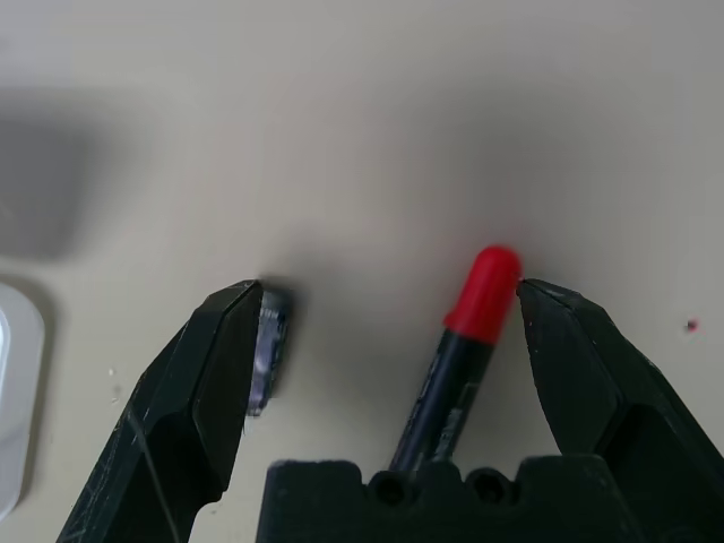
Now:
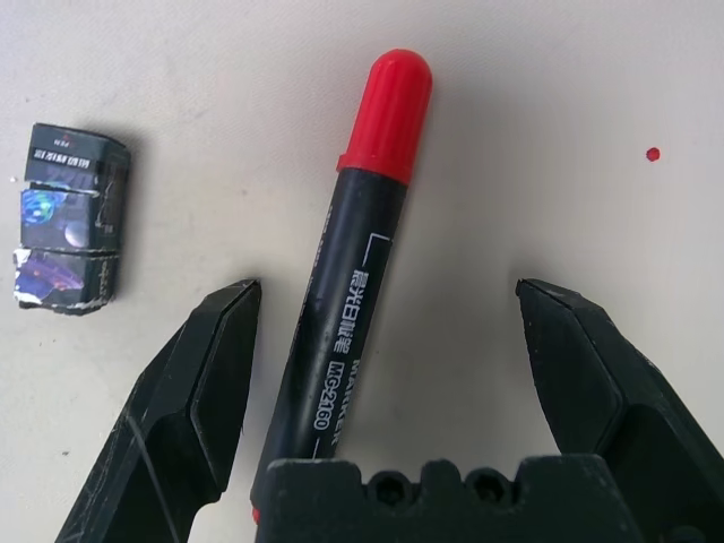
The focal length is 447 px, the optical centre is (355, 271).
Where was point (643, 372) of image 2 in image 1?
on the gripper
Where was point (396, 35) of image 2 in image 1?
[479, 232]
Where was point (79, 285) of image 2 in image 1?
hidden
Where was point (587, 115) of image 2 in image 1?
[629, 303]
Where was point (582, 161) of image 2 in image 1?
hidden
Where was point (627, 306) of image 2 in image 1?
hidden
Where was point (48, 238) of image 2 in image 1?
hidden
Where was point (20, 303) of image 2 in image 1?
hidden
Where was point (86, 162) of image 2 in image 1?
hidden
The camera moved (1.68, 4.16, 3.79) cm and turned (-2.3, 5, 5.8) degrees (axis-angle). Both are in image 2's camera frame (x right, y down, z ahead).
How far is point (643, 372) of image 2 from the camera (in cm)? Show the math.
Same point in image 1: it moves with the camera, so can't triangulate
Depth ≈ 8.2 cm
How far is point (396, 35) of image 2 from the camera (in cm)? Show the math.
Same point in image 1: (479, 232)
Lens distortion: small
With the camera's turn undone = (479, 232) rotated by (2.3, -5, -5.8) degrees = (433, 205)
Parallax in y = 205 - 35 = 170 px
Pixels from centre = 205 - 271 = -66 px
Depth = (focal length × move down - pixels from centre × move ahead) / parallax = (447 × 4.16 - (-66) × 3.79) / 170 = (1859.52 - (-250.14)) / 170 = 2109.66 / 170 = 12.4 cm
